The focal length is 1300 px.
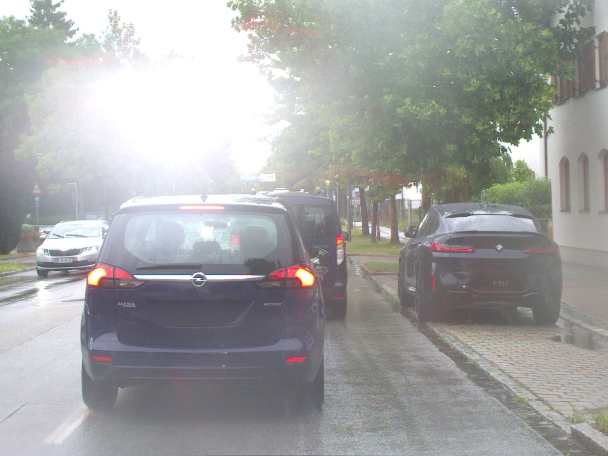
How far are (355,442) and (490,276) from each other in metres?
8.41

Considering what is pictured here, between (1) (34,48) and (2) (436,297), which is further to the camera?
(1) (34,48)

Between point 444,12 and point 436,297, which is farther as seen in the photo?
point 444,12

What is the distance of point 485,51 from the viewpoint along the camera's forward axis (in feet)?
90.0

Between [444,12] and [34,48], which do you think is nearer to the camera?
[444,12]

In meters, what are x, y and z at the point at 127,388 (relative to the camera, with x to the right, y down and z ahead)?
(-1.22, 1.10, 8.96)

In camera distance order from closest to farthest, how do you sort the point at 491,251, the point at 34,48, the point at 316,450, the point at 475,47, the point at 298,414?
the point at 316,450 < the point at 298,414 < the point at 491,251 < the point at 475,47 < the point at 34,48

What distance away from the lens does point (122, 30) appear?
57.2 metres

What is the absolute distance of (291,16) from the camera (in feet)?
93.6

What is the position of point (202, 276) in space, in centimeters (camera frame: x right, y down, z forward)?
(-70, 33, 898)

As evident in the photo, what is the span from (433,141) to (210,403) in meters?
22.9

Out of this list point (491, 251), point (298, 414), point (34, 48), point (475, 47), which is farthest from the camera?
point (34, 48)

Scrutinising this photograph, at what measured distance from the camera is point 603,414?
1005 centimetres

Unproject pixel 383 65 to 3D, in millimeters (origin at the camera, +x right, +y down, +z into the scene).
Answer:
(1808, -3641, 29439)

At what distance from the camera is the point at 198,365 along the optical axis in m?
8.89

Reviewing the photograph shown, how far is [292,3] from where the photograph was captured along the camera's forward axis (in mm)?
28487

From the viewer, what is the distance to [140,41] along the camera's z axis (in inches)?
2224

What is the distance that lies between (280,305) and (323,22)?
24.1 metres

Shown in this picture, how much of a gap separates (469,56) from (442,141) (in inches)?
151

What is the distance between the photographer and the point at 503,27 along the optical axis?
2844 centimetres

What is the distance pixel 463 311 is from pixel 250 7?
14.8 metres

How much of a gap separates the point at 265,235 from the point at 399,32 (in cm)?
2124

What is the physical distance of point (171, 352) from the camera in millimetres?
8951
